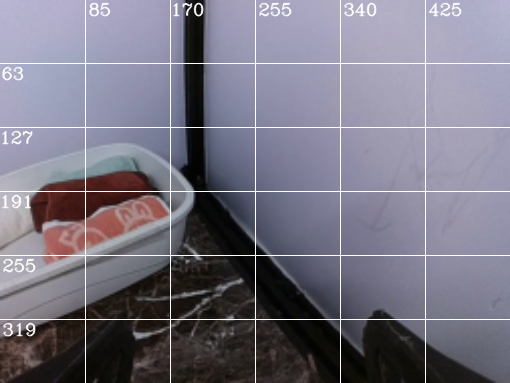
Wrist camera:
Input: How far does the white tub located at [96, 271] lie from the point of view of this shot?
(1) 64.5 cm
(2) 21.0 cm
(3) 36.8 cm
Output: 2
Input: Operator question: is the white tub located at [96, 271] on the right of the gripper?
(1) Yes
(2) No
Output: 2
